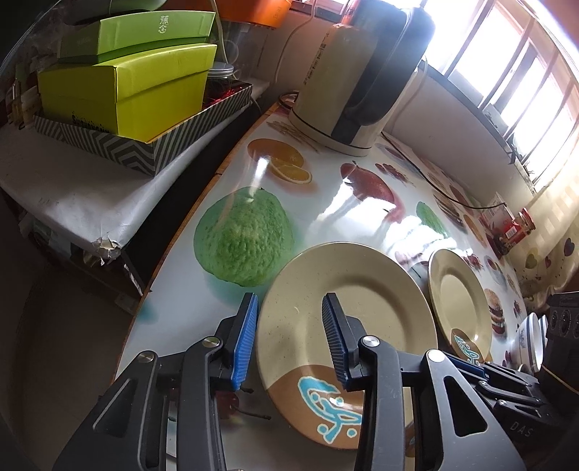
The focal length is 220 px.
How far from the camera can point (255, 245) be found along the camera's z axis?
0.531ft

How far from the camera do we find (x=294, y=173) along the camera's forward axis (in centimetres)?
22.6

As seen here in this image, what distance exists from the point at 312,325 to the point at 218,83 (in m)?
0.323

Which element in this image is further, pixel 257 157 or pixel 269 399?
pixel 257 157

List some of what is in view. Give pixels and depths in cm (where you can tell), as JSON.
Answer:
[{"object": "fruit-printed table", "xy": [326, 203], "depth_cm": 21.5}, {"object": "bowls", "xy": [530, 337]}]

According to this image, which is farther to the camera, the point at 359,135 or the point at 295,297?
the point at 359,135

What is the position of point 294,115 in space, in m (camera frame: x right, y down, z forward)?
(0.010, -0.190, 0.292)

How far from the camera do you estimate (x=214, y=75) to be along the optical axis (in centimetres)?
22.7

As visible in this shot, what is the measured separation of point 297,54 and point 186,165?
37.7 cm

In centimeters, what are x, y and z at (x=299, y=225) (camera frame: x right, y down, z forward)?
(0.9, -1.4, 18.6)

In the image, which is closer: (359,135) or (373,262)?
(373,262)

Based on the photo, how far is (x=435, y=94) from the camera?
1.169 ft

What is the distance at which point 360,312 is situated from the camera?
0.150 metres

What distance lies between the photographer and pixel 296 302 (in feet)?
0.438

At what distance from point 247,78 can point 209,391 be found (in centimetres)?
52.8

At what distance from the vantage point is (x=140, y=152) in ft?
0.484

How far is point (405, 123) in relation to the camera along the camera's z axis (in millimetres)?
441

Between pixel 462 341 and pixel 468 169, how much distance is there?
0.570 meters
